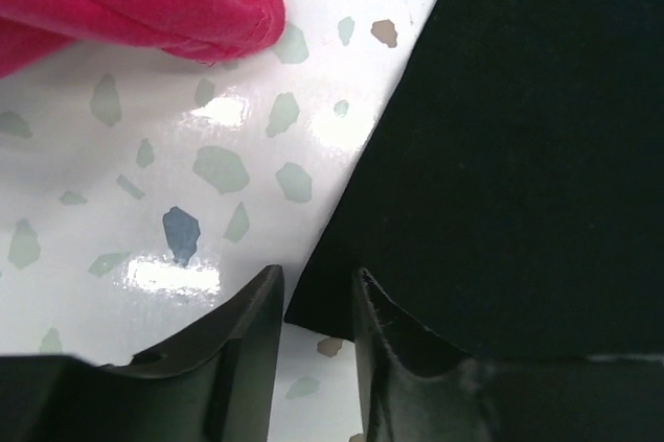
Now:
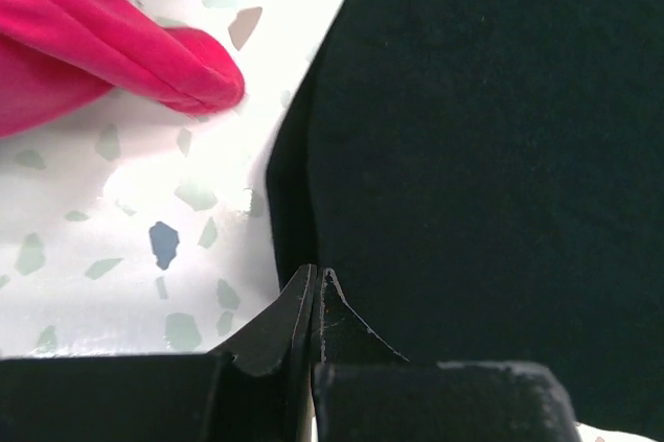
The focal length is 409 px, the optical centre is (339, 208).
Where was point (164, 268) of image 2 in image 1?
[182, 265]
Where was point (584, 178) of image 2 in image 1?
out of view
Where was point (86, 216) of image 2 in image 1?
[84, 199]
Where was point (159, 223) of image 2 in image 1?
[175, 209]
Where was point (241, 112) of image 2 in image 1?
[282, 53]
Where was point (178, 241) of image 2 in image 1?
[199, 233]
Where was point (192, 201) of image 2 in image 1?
[216, 180]
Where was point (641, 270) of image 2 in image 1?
out of view
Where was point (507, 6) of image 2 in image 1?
out of view
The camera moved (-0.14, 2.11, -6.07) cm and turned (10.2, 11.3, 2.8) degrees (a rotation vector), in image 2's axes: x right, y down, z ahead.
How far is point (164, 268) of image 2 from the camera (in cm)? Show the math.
Same point in image 1: (182, 265)
Lens distortion: small
Corrected for the turn = (182, 265) rotated by (-10.2, -11.3, -2.8) degrees = (75, 364)
Parallax in y = 364 − 268 = 96 px
Pixels from centre = 364 − 208 = 156 px
Depth = (focal length × move down − pixels from centre × move ahead) / parallax = (409 × 2.11 − 156 × (-6.07)) / 96 = (862.99 − (-946.92)) / 96 = 1809.91 / 96 = 18.9 cm
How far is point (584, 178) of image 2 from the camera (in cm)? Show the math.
Same point in image 1: out of view, so can't triangulate
Depth ≈ 27.1 cm
